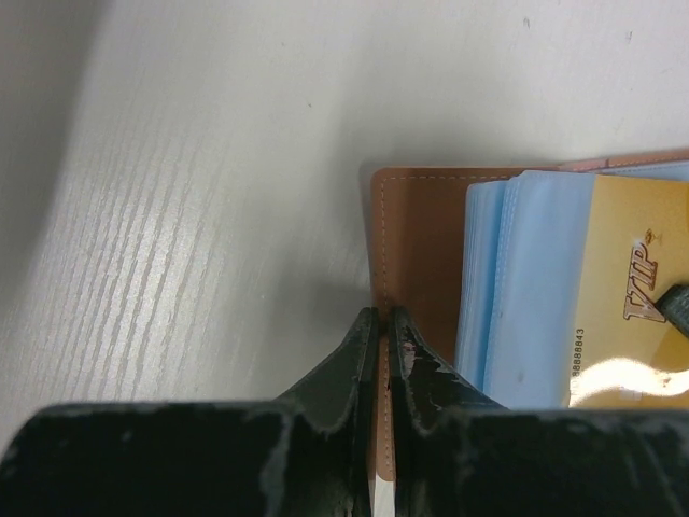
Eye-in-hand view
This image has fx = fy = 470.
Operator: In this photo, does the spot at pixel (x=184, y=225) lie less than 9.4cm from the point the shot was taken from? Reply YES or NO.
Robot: NO
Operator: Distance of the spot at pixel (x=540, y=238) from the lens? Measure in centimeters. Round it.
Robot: 14cm
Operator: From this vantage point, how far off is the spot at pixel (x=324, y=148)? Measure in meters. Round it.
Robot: 0.15m
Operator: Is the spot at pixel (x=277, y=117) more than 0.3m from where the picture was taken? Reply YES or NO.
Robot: NO
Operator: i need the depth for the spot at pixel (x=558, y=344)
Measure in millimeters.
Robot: 151mm
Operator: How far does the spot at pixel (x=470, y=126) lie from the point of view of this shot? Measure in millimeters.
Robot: 153mm
